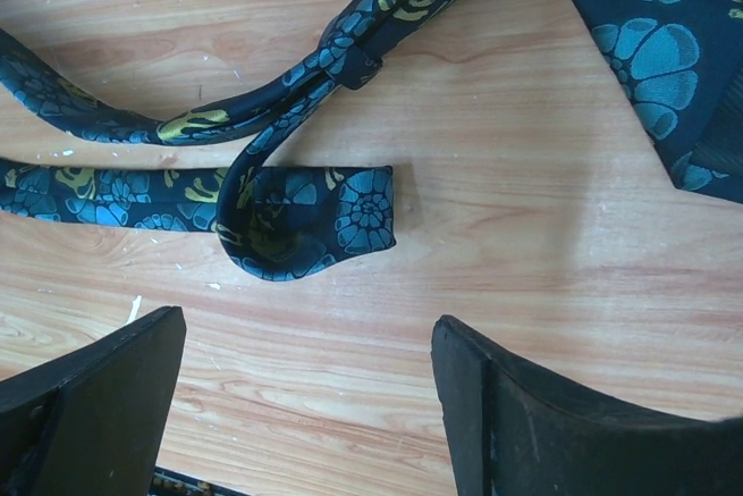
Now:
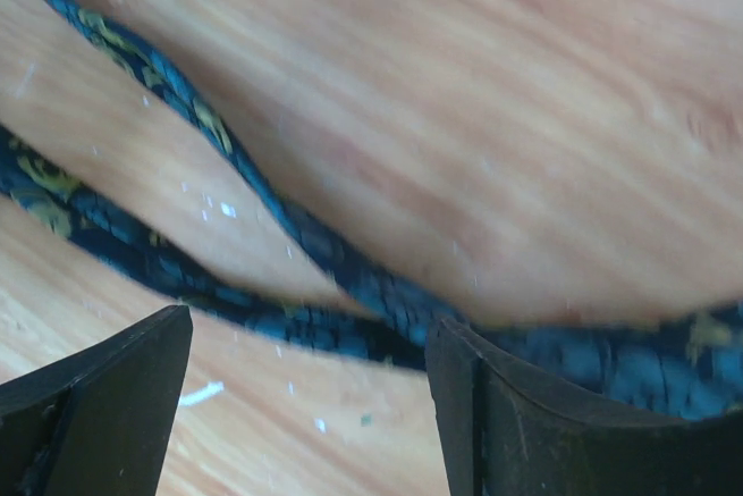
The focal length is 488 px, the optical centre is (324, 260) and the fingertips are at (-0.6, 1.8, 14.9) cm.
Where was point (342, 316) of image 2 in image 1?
[163, 183]
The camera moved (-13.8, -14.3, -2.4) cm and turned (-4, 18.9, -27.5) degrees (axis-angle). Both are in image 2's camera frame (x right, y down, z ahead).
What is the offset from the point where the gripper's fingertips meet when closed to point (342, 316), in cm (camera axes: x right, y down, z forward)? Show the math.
In image 1: (163, 183)
Lens distortion: small
Corrected for the turn = (163, 183) rotated by (4, -18.9, 27.5) degrees = (35, 11)
Parallax in x = 35 - 342 = -307 px
Pixels from centre = 35 - 324 = -289 px
Depth = (focal length * move right - pixels from centre * move ahead) / parallax = (488 * (-13.8) - (-289) * (-2.4)) / (-307) = (-6734.4 - 693.6) / (-307) = -7428 / (-307) = 24.2 cm
Right of the camera = (x - centre x) * depth / focal length = (342 - 324) * 24.2 / 488 = 0.9 cm
Down from the camera = (y - centre y) * depth / focal length = (316 - 260) * 24.2 / 488 = 2.8 cm
Offset = (right, down, depth) - fingertips = (0.9, 2.8, 24.2) - (-0.6, 1.8, 14.9) = (1.5, 1.0, 9.3) cm
Would the fingertips close on that exact spot? no
